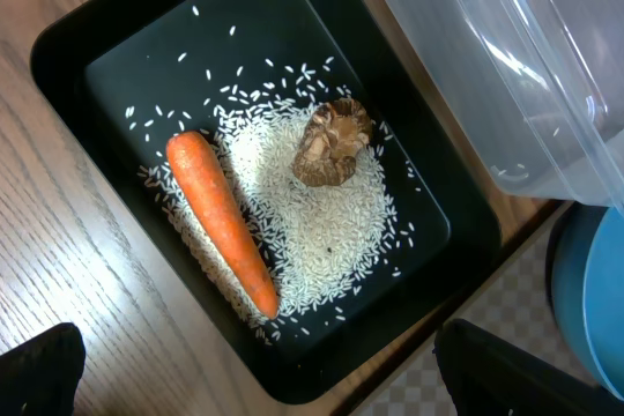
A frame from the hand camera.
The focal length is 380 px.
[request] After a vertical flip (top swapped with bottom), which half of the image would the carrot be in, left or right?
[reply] Left
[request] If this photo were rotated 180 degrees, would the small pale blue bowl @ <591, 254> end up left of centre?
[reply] Yes
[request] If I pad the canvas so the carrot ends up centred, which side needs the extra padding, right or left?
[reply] Left
